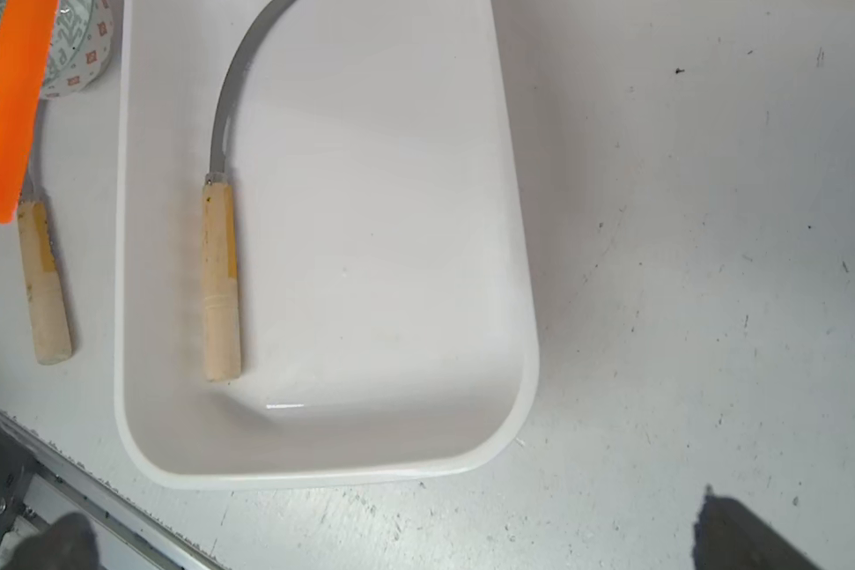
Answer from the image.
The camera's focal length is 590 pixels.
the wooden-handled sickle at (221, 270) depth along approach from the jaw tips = 11 in
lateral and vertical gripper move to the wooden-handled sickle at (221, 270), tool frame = 3 in to the left and 5 in down
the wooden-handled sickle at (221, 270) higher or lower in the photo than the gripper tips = higher
